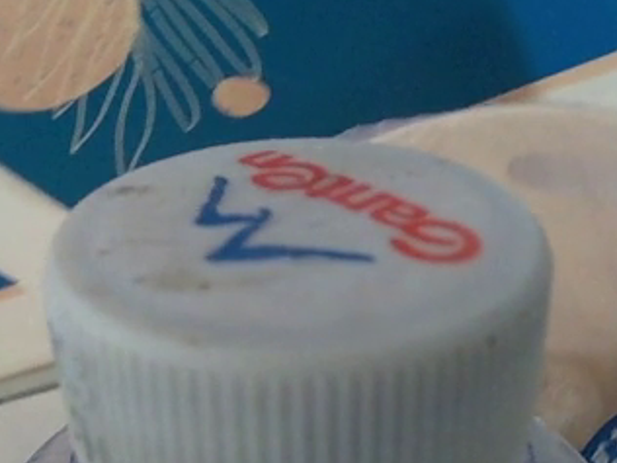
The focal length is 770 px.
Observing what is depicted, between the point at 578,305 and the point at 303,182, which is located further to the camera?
the point at 578,305

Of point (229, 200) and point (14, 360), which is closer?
point (229, 200)

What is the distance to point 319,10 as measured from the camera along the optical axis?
438mm

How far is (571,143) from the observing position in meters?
0.28

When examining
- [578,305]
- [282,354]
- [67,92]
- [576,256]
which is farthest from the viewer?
[67,92]

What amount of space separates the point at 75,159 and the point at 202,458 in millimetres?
506

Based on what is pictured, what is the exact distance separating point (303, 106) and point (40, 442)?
0.49 m

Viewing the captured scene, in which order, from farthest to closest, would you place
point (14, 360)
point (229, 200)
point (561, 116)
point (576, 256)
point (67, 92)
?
point (14, 360)
point (67, 92)
point (576, 256)
point (561, 116)
point (229, 200)

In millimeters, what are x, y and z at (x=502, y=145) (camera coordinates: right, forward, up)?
(73, 293, 32)

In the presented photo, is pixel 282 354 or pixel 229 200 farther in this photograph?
pixel 229 200

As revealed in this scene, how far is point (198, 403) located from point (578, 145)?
0.781 feet

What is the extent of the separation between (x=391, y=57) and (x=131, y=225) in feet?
1.33

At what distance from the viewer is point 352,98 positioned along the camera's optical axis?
1.630ft

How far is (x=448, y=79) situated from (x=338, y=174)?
0.41 m

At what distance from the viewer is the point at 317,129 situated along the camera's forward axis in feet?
1.71

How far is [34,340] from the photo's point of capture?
0.79 meters

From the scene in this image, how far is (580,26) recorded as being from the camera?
1.478ft

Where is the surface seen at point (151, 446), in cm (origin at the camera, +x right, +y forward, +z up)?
(-1.4, 6.9, -2.0)

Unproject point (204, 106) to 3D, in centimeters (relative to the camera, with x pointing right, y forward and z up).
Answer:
(-6.8, 50.2, 8.1)

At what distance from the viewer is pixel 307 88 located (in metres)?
0.49

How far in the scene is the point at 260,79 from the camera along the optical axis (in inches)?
18.99

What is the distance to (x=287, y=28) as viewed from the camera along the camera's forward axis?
44.8cm

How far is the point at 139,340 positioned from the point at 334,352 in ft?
0.06
